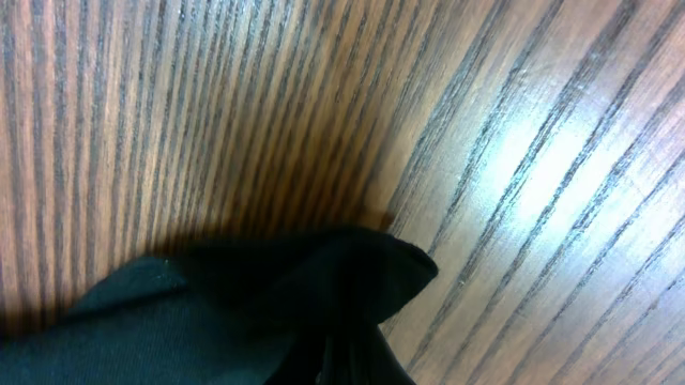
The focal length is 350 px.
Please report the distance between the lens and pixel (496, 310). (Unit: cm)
approximately 9.3 centimetres

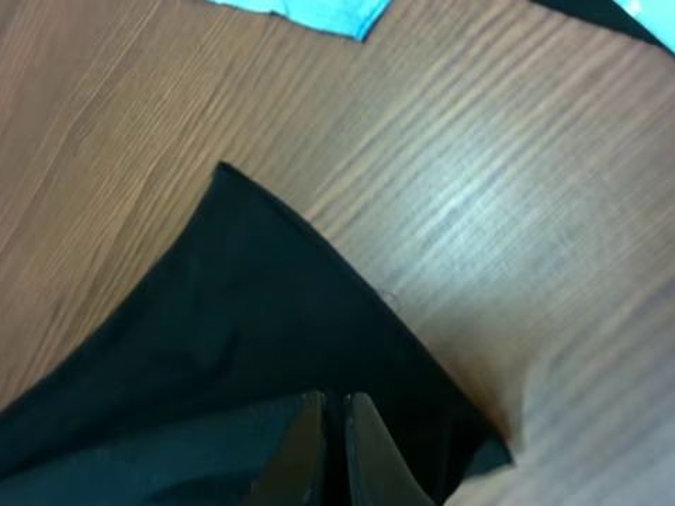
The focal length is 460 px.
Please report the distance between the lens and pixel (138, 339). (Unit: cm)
approximately 36.3 centimetres

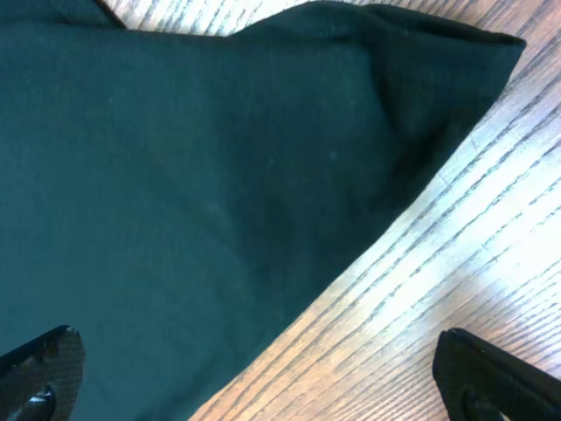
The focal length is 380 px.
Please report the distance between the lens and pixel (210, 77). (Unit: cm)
approximately 16.0 centimetres

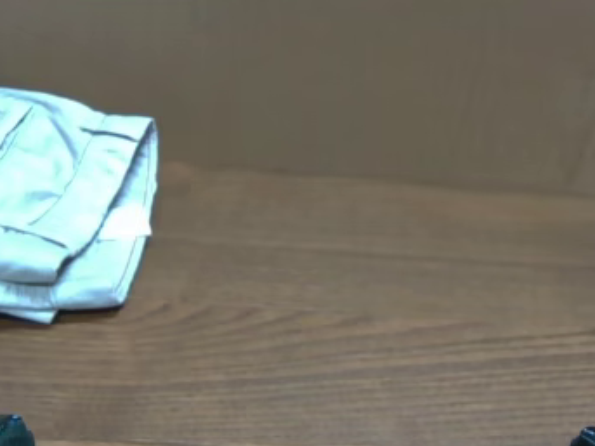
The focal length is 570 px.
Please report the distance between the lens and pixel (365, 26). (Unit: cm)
approximately 54.9 centimetres

